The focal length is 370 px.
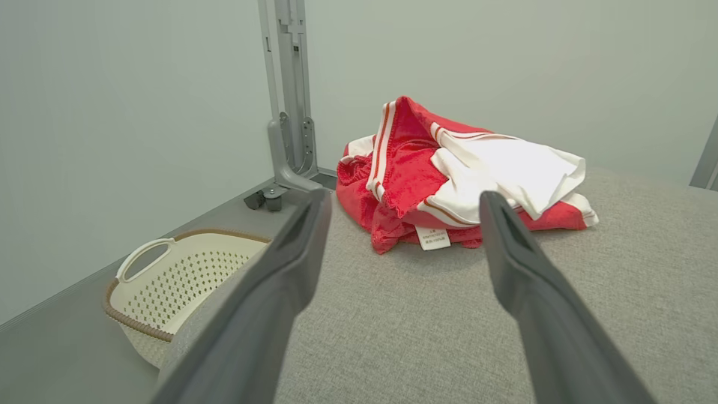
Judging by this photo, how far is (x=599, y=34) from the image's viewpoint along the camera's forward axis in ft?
2.140

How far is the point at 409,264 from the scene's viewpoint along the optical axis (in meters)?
0.325

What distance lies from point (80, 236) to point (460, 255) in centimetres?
72.9

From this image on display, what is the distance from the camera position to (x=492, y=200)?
0.096m

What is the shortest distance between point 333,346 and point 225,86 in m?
0.775

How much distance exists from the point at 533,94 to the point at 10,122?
94.3 centimetres

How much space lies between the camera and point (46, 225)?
671 mm

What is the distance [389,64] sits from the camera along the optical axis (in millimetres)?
901

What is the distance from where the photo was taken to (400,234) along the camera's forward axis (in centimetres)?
32.6

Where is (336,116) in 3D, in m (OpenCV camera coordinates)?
(-0.062, -0.247, 1.052)

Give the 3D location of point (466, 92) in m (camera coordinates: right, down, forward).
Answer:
(0.254, -0.260, 0.836)

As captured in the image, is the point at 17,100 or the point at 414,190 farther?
the point at 17,100

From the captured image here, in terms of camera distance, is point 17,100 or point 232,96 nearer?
point 17,100

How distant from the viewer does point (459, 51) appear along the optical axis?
0.802 m

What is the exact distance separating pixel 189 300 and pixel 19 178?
1.177 ft

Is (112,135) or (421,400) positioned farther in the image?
(112,135)

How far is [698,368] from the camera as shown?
221mm

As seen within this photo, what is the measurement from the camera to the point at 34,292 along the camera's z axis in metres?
0.686

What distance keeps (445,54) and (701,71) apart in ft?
1.633

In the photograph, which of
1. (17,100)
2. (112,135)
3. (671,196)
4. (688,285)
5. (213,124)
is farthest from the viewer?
(213,124)

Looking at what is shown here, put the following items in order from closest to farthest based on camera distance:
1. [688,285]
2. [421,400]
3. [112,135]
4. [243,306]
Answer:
1. [243,306]
2. [421,400]
3. [688,285]
4. [112,135]

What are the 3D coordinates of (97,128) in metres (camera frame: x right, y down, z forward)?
(-0.471, -0.134, 0.687)

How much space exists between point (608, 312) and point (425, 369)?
0.485ft
